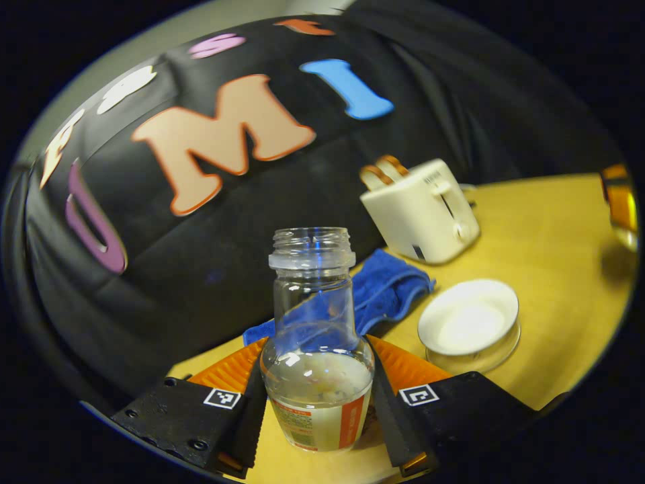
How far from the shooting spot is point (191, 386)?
5.9 cm

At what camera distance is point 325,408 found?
0.242 ft

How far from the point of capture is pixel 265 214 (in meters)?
0.451

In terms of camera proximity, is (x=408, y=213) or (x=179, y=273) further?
(x=179, y=273)

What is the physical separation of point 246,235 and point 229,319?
245 millimetres

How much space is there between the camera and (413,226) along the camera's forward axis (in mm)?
331

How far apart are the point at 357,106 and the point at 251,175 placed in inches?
13.84

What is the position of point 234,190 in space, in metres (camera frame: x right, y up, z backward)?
(-0.190, 0.127, -0.425)

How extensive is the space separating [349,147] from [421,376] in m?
0.538

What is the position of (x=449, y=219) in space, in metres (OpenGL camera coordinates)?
(0.205, 0.042, -0.301)

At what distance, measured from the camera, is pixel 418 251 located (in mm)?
353

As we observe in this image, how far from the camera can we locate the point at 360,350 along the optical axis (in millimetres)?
95

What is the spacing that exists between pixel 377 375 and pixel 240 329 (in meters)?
0.483

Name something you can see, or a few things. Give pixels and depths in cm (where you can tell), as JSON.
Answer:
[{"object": "bottle", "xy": [318, 350], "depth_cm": 8.8}, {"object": "cup", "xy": [469, 325]}]

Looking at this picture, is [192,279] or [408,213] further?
[192,279]

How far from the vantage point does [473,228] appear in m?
0.301

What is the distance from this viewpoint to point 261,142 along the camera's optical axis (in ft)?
1.372

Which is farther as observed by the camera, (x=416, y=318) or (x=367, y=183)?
(x=367, y=183)
